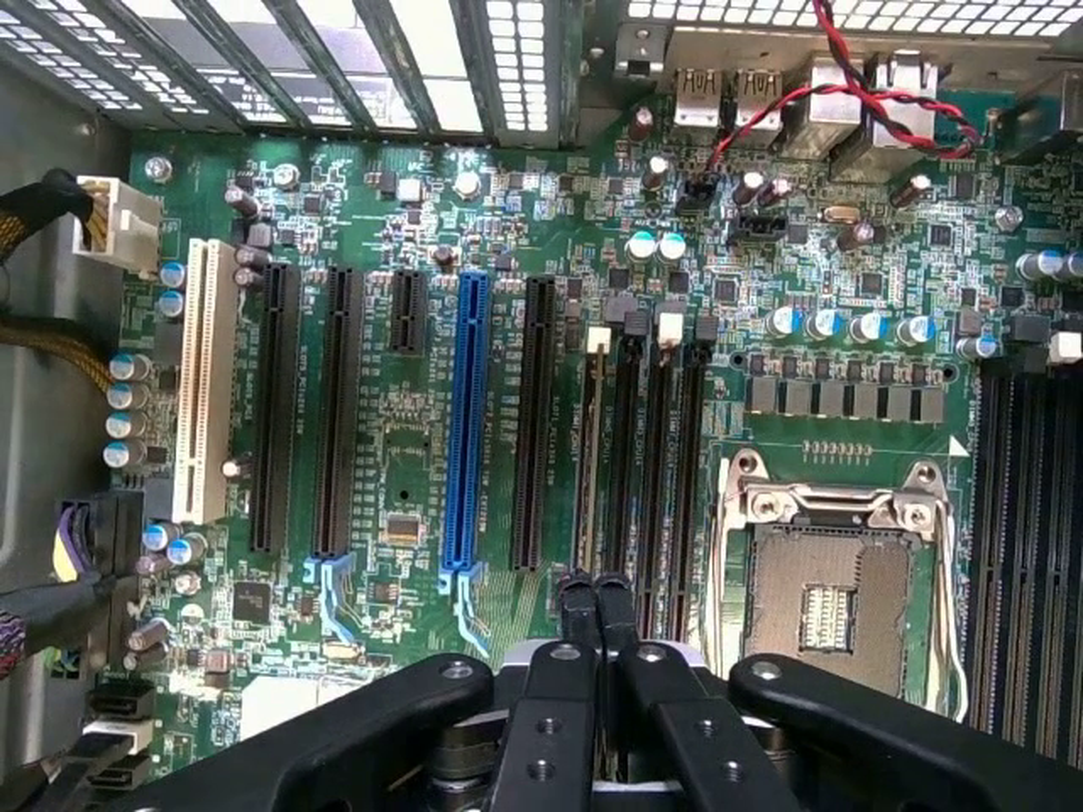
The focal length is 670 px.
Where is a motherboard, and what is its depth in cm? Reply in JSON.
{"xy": [449, 379], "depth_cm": 21.1}
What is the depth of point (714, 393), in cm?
20.9
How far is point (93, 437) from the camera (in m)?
0.208
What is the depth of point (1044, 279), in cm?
20.7
